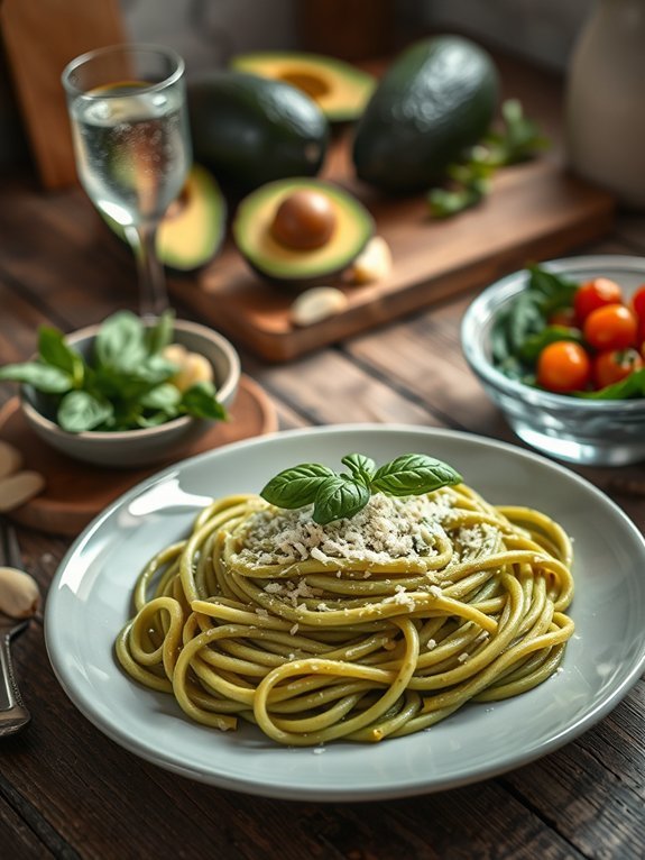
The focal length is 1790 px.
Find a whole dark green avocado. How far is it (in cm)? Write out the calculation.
Pixel: (425, 113)
Endpoints: (369, 182), (478, 46)
Span in pixels = sqrt((478 - 369)**2 + (182 - 46)**2) = 174 px
Actual span ~ 11.3 cm
Depth = focal length * actual span / span in pixels = 1790 * 11.3 / 174 = 116.2 cm
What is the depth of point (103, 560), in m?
0.819
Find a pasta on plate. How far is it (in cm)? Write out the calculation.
Pixel: (351, 614)
Endpoints: (116, 641), (570, 591)
Span in pixels = sqrt((570 - 116)**2 + (641 - 591)**2) = 457 px
Actual span ~ 19.4 cm
Depth = focal length * actual span / span in pixels = 1790 * 19.4 / 457 = 76.0 cm
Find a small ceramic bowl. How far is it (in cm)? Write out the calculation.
Pixel: (146, 437)
Endpoints: (52, 446), (238, 365)
Span in pixels = sqrt((238 - 52)**2 + (446 - 365)**2) = 203 px
Actual span ~ 10.4 cm
Depth = focal length * actual span / span in pixels = 1790 * 10.4 / 203 = 91.7 cm
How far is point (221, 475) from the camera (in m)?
0.870
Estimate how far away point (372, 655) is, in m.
0.759
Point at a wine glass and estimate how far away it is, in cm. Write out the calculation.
Pixel: (131, 145)
Endpoints: (120, 46), (151, 316)
Span in pixels = sqrt((151 - 120)**2 + (316 - 46)**2) = 272 px
Actual span ~ 14.8 cm
Depth = focal length * actual span / span in pixels = 1790 * 14.8 / 272 = 97.4 cm
